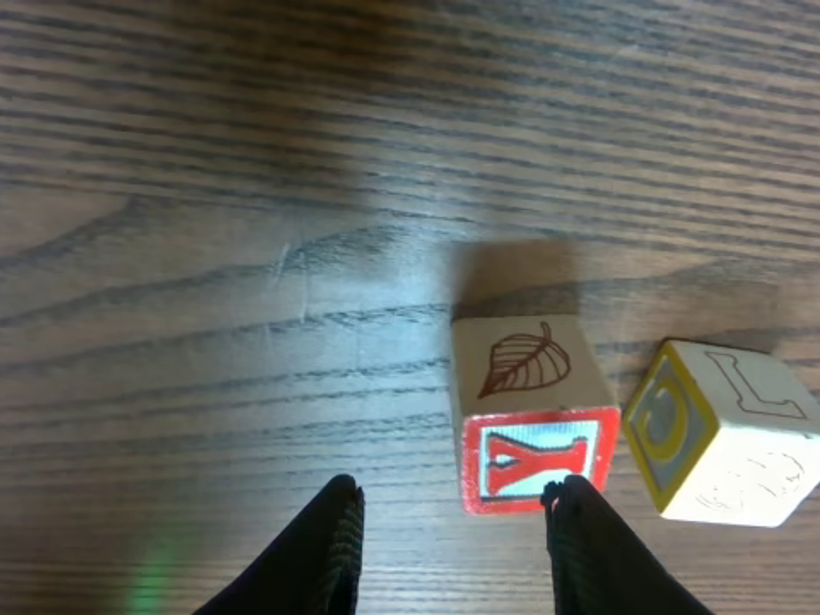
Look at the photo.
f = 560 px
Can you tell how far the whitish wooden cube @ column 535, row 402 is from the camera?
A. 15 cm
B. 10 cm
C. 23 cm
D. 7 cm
B
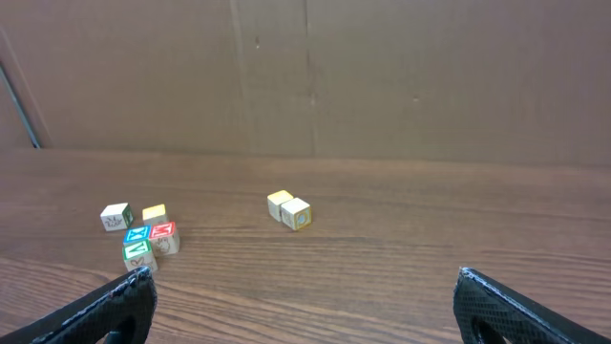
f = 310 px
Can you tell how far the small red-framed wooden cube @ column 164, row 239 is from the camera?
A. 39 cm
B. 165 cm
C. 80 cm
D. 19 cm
A
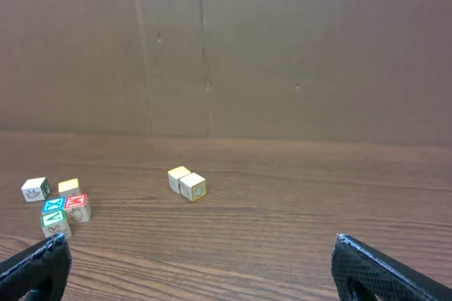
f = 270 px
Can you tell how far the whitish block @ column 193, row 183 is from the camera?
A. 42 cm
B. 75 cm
A
